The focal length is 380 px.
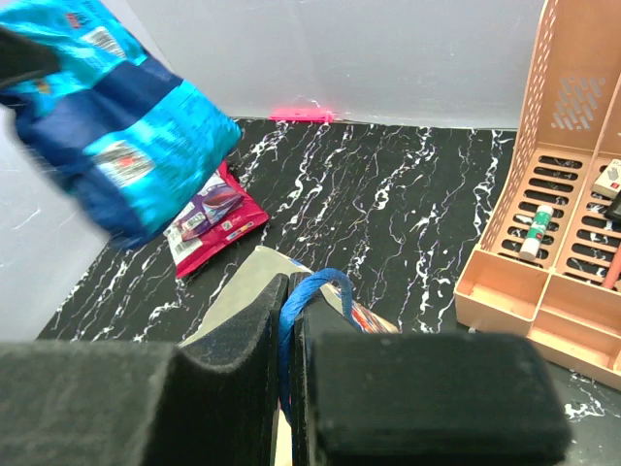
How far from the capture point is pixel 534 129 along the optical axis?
0.529 m

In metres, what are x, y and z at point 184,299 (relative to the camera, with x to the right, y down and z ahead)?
(-0.221, 0.110, 0.668)

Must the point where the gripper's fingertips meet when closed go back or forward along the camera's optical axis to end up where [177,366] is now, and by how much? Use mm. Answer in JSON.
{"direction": "back", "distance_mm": 111}

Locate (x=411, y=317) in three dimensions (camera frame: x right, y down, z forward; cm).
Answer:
(13.7, 11.0, 51.8)

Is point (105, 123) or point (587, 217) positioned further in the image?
point (587, 217)

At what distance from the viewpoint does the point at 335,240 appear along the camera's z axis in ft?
2.074

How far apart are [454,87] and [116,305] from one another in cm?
72.5

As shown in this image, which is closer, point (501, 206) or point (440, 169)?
point (501, 206)

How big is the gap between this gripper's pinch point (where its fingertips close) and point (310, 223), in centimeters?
52.3

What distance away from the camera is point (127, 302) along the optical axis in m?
0.712

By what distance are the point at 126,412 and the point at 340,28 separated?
28.63 inches

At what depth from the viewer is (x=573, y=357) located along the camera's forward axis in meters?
0.393

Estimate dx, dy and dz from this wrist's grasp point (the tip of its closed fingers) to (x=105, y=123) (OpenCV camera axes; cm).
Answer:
(-13.8, -9.7, 11.9)

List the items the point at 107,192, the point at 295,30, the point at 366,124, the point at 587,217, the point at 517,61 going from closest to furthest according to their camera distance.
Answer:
the point at 107,192, the point at 587,217, the point at 517,61, the point at 295,30, the point at 366,124

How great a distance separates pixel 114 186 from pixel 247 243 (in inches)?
17.15

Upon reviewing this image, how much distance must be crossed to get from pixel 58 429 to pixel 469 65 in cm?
69.9

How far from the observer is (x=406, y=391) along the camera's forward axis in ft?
0.103

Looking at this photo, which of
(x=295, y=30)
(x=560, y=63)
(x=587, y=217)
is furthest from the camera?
(x=295, y=30)

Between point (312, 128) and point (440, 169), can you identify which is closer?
point (440, 169)

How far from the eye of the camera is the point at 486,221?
56.0cm

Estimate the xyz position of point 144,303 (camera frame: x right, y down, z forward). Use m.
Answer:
(-0.306, 0.122, 0.696)

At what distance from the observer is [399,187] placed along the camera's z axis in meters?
0.649

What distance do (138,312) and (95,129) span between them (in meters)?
0.503

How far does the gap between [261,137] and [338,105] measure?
0.618 ft

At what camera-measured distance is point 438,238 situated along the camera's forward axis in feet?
1.874

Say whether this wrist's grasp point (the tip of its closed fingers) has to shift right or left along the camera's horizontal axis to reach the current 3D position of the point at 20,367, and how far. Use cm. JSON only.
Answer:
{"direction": "left", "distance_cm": 1.7}

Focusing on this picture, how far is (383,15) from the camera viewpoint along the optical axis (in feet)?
1.972
